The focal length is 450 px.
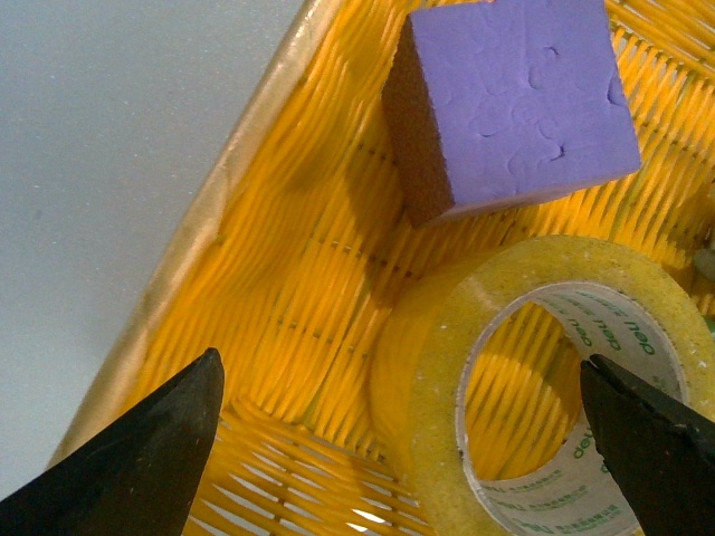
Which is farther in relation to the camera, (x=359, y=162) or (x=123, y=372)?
(x=359, y=162)

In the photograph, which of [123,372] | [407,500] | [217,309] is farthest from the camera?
[407,500]

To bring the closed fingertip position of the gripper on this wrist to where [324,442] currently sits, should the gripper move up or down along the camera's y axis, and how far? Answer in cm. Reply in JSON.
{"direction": "down", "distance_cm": 4.5}

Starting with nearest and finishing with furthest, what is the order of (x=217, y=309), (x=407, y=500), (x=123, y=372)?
(x=123, y=372), (x=217, y=309), (x=407, y=500)

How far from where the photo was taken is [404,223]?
0.184 metres

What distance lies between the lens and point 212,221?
0.378ft

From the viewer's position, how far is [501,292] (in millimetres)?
131

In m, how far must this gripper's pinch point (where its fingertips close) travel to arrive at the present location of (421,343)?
0.028

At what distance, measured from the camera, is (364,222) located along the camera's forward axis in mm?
181

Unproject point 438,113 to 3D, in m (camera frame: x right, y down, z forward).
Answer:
(0.023, -0.045, 0.125)

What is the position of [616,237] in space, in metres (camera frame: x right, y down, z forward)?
(0.114, -0.016, 0.196)

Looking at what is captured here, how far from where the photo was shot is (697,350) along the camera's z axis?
0.468 ft

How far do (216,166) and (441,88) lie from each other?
6.6cm

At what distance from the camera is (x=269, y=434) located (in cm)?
16.2

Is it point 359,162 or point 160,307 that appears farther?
point 359,162

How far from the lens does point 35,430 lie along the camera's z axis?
0.171m

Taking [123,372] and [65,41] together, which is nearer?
[123,372]

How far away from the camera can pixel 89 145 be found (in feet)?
0.594

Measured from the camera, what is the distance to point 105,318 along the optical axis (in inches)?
6.95

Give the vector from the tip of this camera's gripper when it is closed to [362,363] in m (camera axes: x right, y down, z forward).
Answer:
(-0.007, 0.014, 0.076)

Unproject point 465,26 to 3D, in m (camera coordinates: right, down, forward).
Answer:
(0.031, -0.071, 0.127)

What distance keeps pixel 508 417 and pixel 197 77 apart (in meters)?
0.193

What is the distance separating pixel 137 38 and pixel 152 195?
0.225 feet

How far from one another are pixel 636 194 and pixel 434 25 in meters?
0.133

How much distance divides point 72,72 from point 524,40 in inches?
6.93

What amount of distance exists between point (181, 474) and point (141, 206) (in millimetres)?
131

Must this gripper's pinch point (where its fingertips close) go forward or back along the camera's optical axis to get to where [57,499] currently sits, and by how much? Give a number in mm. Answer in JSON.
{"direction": "back", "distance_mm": 42}
